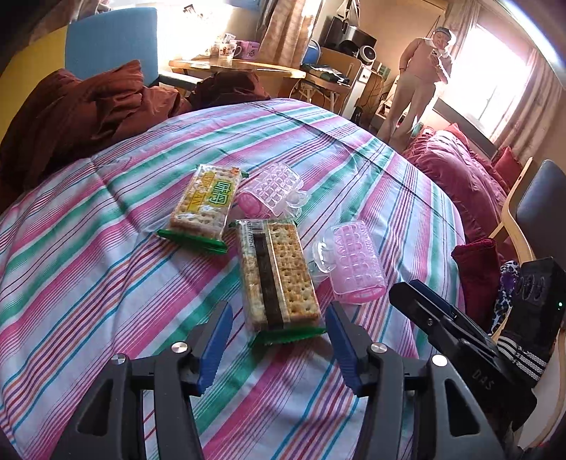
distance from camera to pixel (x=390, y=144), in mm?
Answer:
1669 mm
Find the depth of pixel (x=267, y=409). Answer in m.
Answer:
0.109 m
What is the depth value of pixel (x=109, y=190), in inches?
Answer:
7.2 in
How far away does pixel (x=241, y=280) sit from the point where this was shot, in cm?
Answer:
15.6 cm
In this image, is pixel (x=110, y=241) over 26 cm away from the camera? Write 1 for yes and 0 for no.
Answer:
0
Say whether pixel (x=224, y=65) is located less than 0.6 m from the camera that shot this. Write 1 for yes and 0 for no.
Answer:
0
